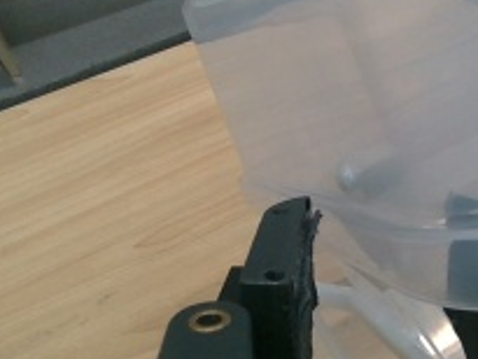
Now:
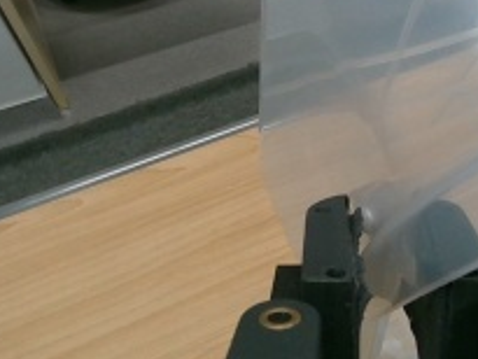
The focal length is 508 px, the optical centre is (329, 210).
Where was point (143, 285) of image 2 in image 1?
[93, 179]
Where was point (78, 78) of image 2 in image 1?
[28, 44]
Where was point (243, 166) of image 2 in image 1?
[189, 71]
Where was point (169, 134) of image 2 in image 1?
hidden
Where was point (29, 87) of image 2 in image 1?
out of view
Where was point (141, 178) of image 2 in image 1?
[86, 87]
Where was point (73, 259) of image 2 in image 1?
[22, 161]
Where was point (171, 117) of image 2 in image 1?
hidden
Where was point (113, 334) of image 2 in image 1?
[65, 222]
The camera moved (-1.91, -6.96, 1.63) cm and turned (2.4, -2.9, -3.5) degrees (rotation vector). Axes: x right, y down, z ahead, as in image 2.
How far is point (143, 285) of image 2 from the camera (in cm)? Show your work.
Same point in image 1: (93, 179)
Lens distortion: small
Corrected for the turn = (93, 179) rotated by (-2.4, 2.9, 3.5) degrees = (126, 188)
Shift in y = 188 - 285 = -97 px
Pixels from centre = 188 - 210 = -22 px
Depth = (focal length * move down - pixels from centre * move ahead) / shift = (508 * (-6.96) - (-22) * 1.63) / (-97) = (-3535.68 - (-35.86)) / (-97) = -3499.82 / (-97) = 36.1 cm
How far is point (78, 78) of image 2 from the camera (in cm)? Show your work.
Same point in image 1: (28, 44)
Lens distortion: small
Corrected for the turn = (28, 44) rotated by (-2.4, 2.9, 3.5) degrees = (75, 55)
Shift in y = 55 - 78 = -23 px
Pixels from centre = 55 - 210 = -155 px
Depth = (focal length * move down - pixels from centre * move ahead) / shift = (508 * (-6.96) - (-155) * 1.63) / (-23) = (-3535.68 - (-252.65)) / (-23) = -3283.03 / (-23) = 142.7 cm
